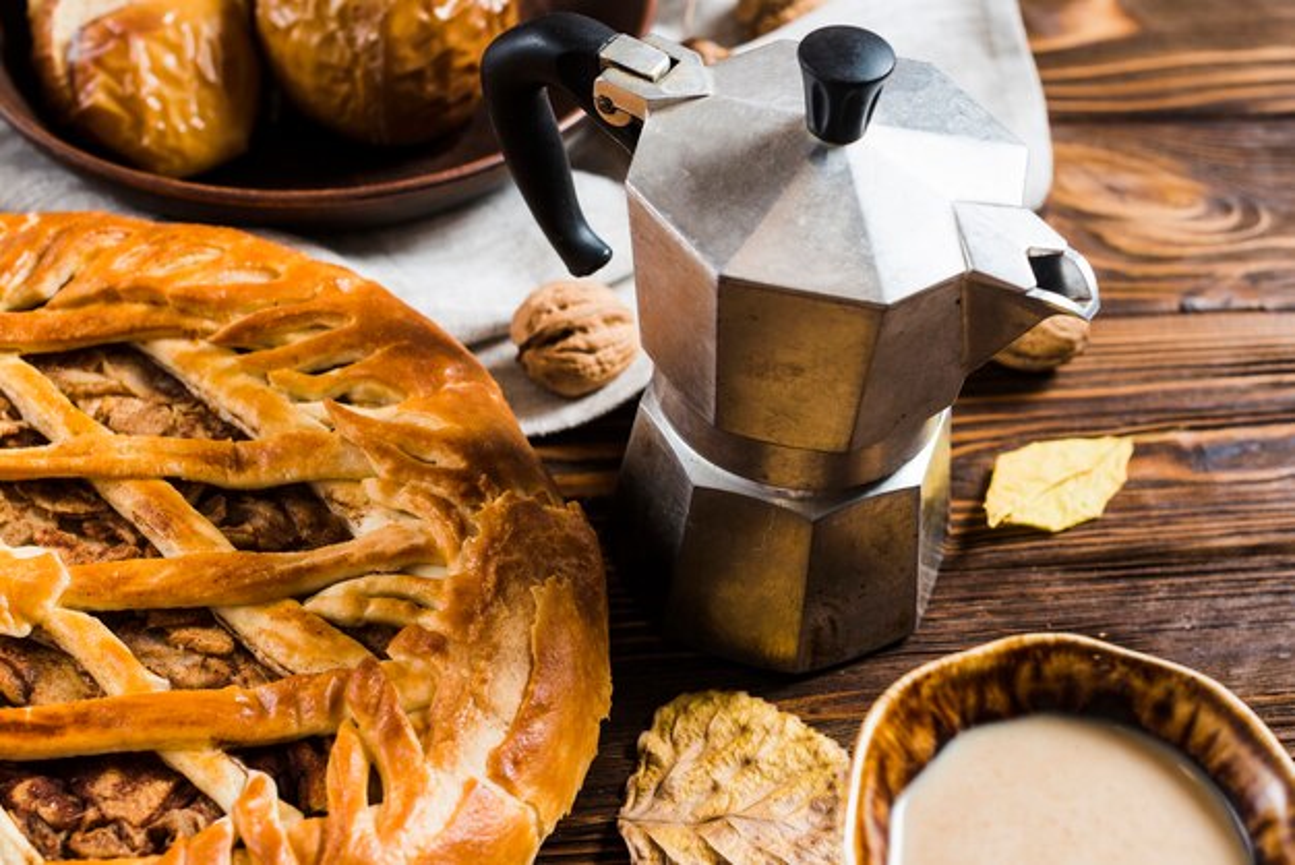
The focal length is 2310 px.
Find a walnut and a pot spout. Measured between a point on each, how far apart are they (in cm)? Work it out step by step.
Walnut: pixel (574, 336), depth ≈ 70.0 cm
Pot spout: pixel (1016, 278), depth ≈ 54.8 cm
Offset across the image ≈ 11.0 cm
Depth offset = 70.0 - 54.8 = 15.2 cm
Total distance = sqrt(offset across the image^2 + depth offset^2) = sqrt(11.0^2 + 15.2^2) = 18.8 cm
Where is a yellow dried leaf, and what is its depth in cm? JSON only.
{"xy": [1058, 483], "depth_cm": 69.9}
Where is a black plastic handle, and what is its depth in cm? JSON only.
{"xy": [538, 127], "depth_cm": 61.0}
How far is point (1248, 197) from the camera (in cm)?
79.7
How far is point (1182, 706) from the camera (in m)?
0.57
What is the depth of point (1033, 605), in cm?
67.6
